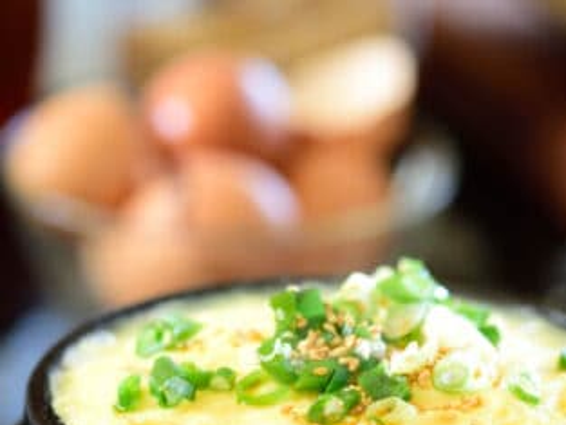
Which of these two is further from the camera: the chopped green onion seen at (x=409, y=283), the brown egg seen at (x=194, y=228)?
the brown egg
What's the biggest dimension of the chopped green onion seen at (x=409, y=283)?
roughly 1.3 centimetres
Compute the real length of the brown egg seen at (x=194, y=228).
roughly 5.8 centimetres
